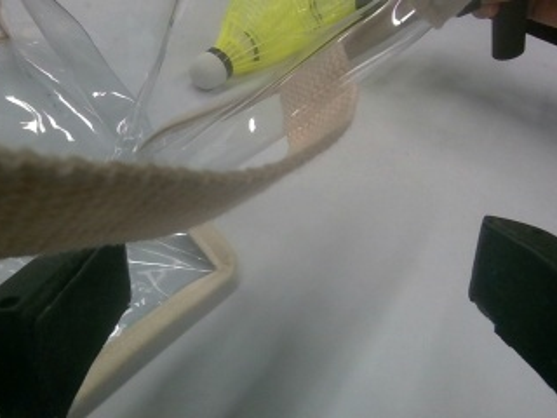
When you look at this picture and think about how far things are from the camera, which would you say is nearer, the spot at pixel (x=4, y=138) or the spot at pixel (x=463, y=141)? The spot at pixel (x=4, y=138)
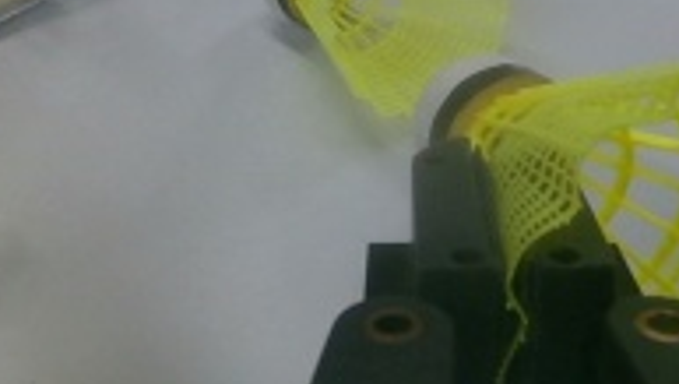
When you look at this picture and think about how far things are from the camera, which would you say is nearer, the spot at pixel (x=392, y=192) or the spot at pixel (x=490, y=195)? The spot at pixel (x=490, y=195)
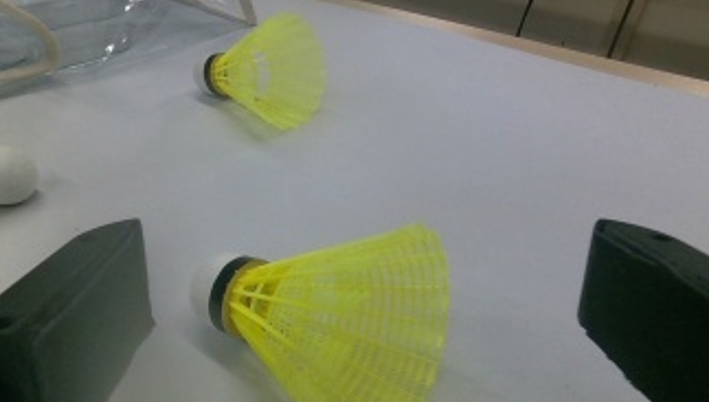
When you look at this picture and think about how far things are from the camera, which would you say is nearer, the spot at pixel (x=159, y=313) or the spot at pixel (x=358, y=218)? The spot at pixel (x=159, y=313)
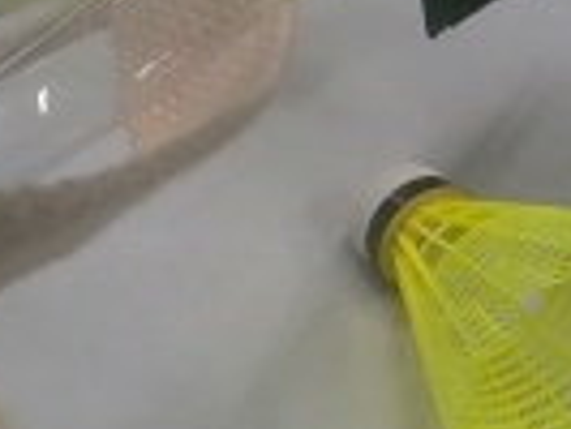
When you look at this picture and think about how far things are from the camera, which would you say is nearer, the spot at pixel (x=508, y=383) or the spot at pixel (x=221, y=109)? The spot at pixel (x=221, y=109)
